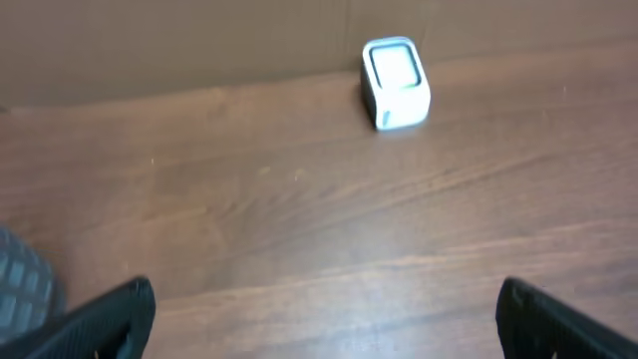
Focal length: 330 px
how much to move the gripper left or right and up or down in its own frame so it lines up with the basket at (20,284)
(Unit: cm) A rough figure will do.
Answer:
28cm to the left, 15cm down
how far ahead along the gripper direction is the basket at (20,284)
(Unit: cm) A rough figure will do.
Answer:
about 16cm
